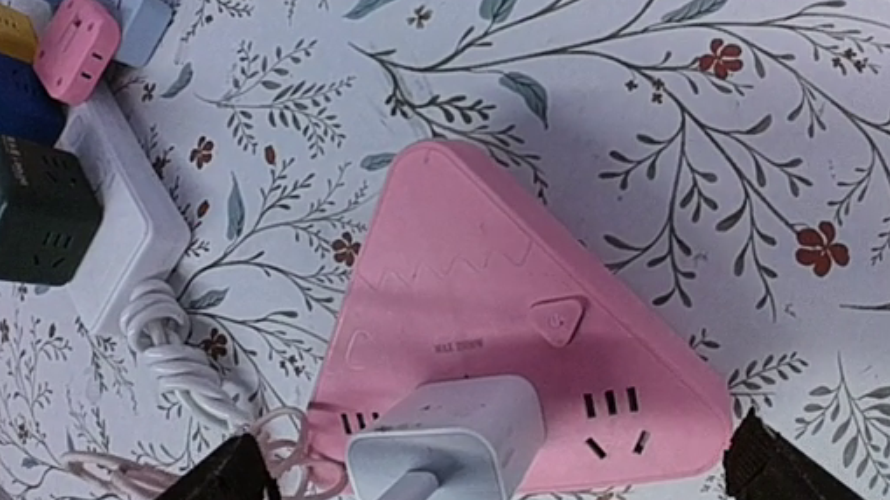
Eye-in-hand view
Input: Where is the yellow cube at (7, 28) relative to the white adapter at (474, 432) in the image, left or right?
Output: left
Input: Given a maximum fingertip travel of 0.13 m, is the pink cube at (81, 39) out of reach of the gripper? True or false?
Output: true
Input: With respect to the camera, is the white adapter moved farther or closer when it's brought to the yellow cube at (7, 28)?
Output: farther
